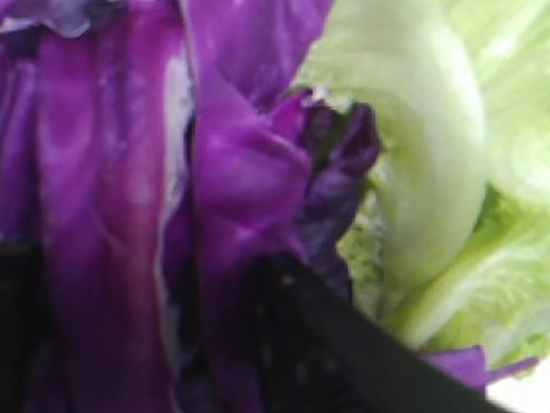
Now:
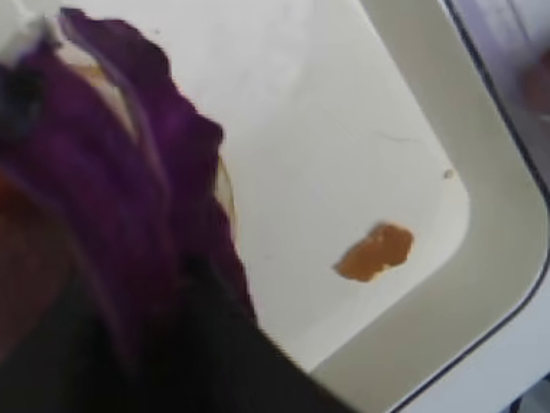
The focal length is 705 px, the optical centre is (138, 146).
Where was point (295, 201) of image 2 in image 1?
out of view
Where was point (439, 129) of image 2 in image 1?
out of view
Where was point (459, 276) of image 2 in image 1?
out of view
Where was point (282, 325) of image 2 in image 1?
out of view
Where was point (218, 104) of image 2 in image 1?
out of view
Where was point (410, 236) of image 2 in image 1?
out of view
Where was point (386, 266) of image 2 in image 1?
out of view
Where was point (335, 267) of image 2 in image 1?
out of view
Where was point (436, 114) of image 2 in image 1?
out of view
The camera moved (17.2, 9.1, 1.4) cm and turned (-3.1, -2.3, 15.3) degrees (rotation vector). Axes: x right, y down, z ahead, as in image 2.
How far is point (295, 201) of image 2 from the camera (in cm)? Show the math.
In image 1: out of view, so can't triangulate
Estimated depth ≈ 21.4 cm
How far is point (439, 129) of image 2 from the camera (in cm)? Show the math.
In image 1: out of view, so can't triangulate
Estimated depth ≈ 21.8 cm
